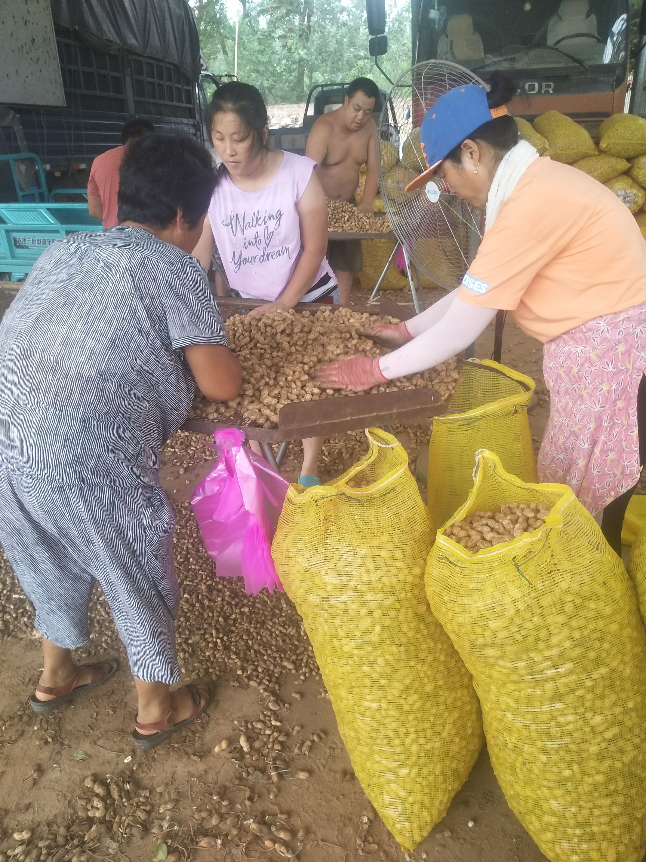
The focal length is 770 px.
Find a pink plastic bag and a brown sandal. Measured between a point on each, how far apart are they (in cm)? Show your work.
Pink plastic bag: pixel (240, 511), depth ~ 184.1 cm
Brown sandal: pixel (71, 686), depth ~ 197.2 cm
Difference in the image plane ~ 64.4 cm
Depth difference = 197.2 - 184.1 = 13.1 cm
Distance = sqrt(difference in the image plane**2 + depth difference**2) = sqrt(64.4**2 + 13.1**2) = 65.7 cm
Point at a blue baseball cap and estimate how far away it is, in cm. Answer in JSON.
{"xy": [451, 126], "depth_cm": 153.2}
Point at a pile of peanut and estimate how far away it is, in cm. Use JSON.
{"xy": [297, 359], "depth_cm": 182.8}
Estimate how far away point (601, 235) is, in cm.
153.3
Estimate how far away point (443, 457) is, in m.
1.960
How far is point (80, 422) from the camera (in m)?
1.478
